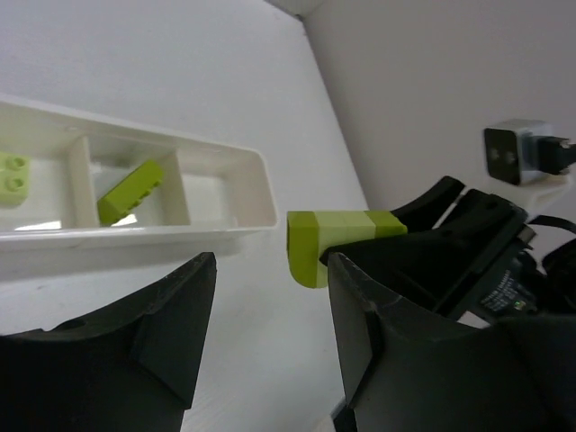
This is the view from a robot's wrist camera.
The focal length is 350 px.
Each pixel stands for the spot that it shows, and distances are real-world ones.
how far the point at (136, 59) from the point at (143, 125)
approximately 6 in

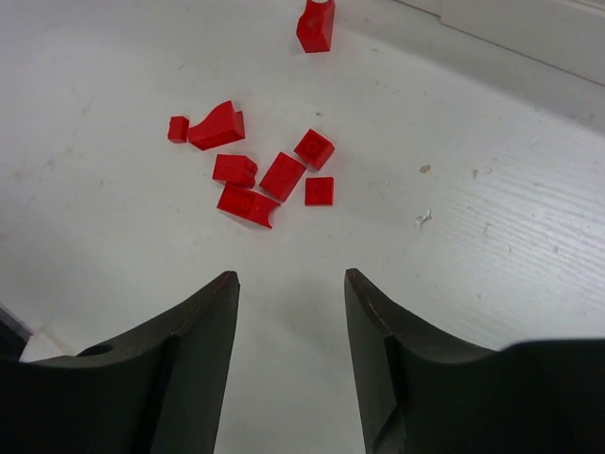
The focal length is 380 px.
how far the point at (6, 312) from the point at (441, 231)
approximately 12 in

